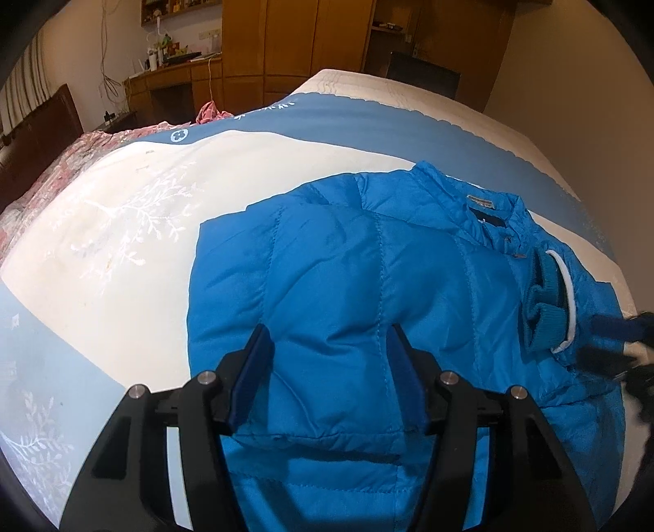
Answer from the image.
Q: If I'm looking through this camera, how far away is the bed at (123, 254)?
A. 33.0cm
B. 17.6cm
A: B.
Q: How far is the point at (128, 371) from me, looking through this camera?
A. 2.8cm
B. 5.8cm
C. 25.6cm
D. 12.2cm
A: D.
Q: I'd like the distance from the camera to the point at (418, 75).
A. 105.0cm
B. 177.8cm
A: A.
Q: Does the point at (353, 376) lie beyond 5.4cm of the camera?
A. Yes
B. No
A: A.
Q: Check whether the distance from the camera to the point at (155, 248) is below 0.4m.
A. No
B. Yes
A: B.
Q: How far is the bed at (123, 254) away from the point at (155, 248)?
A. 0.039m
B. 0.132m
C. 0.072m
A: A.
